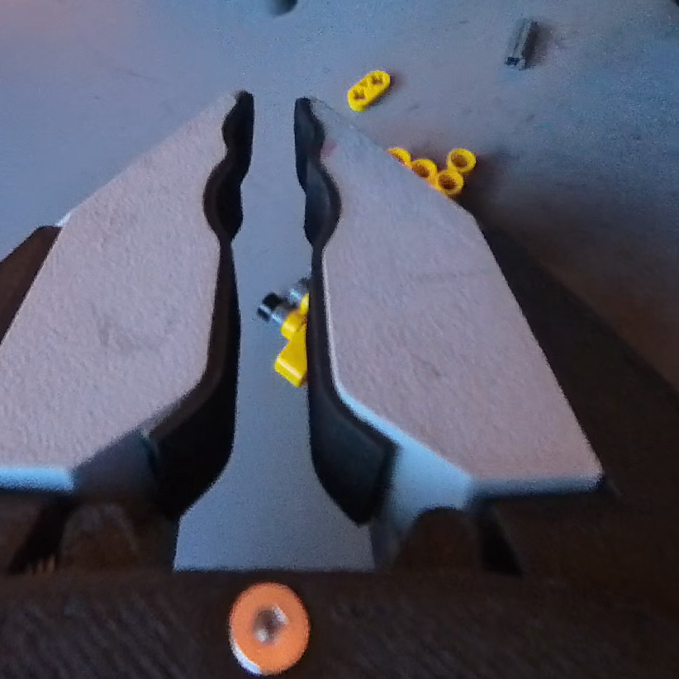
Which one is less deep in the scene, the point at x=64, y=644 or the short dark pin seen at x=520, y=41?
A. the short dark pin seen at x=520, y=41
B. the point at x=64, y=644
B
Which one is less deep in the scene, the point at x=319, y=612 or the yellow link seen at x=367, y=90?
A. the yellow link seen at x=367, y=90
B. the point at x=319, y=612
B
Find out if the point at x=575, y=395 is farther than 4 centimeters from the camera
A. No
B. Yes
B
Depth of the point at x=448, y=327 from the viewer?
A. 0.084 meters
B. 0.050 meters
A
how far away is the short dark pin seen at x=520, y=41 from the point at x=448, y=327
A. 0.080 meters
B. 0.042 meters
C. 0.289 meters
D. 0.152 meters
D
